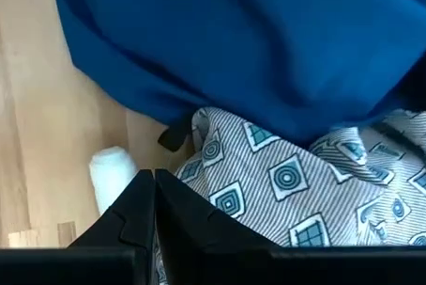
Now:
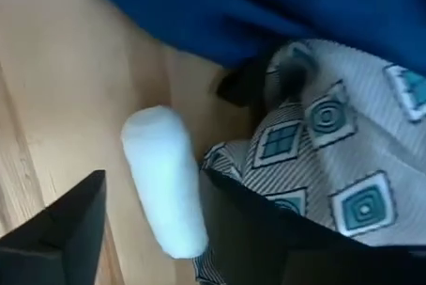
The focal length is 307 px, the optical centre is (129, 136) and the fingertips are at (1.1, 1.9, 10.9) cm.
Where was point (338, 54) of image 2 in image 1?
[219, 114]
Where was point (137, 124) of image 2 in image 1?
[101, 156]
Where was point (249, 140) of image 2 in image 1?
[176, 172]
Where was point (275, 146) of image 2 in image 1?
[187, 172]
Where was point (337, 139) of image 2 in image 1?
[215, 162]
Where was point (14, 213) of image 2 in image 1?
[5, 217]
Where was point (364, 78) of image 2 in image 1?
[230, 128]
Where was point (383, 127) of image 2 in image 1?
[238, 155]
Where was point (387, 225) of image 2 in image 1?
[241, 214]
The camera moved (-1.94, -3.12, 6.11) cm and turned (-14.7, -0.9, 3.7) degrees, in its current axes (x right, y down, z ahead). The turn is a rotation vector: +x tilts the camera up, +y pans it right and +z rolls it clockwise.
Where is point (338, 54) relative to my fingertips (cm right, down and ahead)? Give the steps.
Match in image 1: (219, 114)
Lens distortion: small
Corrected for the turn = (219, 114) rotated by (14.7, 0.9, -3.7) degrees = (225, 25)
Shift in x = 225 - 338 = -113 px
Pixels from centre = 225 - 129 = 96 px
Depth = (focal length × move right - pixels from centre × move ahead) / shift = (307 × (-1.94) - 96 × 6.11) / (-113) = (-595.58 - 586.56) / (-113) = -1182.14 / (-113) = 10.5 cm
Right of the camera = (x - centre x) × depth / focal length = (338 - 129) × 10.5 / 307 = 7.1 cm
Down from the camera = (y - centre y) × depth / focal length = (54 - 136) × 10.5 / 307 = -2.8 cm
From the fingertips = (right, down, depth) - fingertips = (7.1, -2.8, 10.5) - (1.1, 1.9, 10.9) = (6.0, -4.7, -0.4) cm
Between the fingers? no
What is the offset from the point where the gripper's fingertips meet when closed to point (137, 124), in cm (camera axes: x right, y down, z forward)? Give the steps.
Match in image 1: (101, 156)
Lens distortion: small
Corrected for the turn = (101, 156) rotated by (14.7, 0.9, -3.7) degrees = (104, 78)
Shift in y = 78 - 124 = -46 px
Pixels from centre = 78 - 136 = -58 px
Depth = (focal length × move down - pixels from centre × move ahead) / shift = (307 × (-3.12) - (-58) × 6.11) / (-46) = (-957.84 - (-354.38)) / (-46) = -603.46 / (-46) = 13.1 cm
Right of the camera = (x - centre x) × depth / focal length = (137 - 129) × 13.1 / 307 = 0.3 cm
Down from the camera = (y - centre y) × depth / focal length = (124 - 136) × 13.1 / 307 = -0.5 cm
From the fingertips = (right, down, depth) - fingertips = (0.3, -0.5, 13.1) - (1.1, 1.9, 10.9) = (-0.8, -2.4, 2.2) cm
Between the fingers? no
